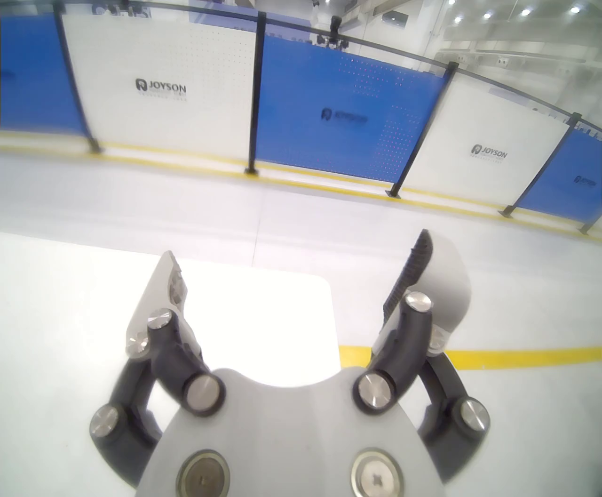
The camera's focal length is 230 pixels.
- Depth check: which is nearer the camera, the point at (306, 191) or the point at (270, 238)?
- I'd say the point at (270, 238).
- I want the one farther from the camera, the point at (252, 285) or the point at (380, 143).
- The point at (380, 143), by depth.
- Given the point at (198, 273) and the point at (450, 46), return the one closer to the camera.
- The point at (198, 273) is nearer the lens.
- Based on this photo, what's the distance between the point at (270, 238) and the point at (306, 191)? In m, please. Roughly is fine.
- 0.7 meters or so.
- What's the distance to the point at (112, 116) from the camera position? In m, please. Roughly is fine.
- It's 1.8 meters away.
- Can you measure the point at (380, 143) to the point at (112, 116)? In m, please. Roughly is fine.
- Estimated: 2.3 meters.
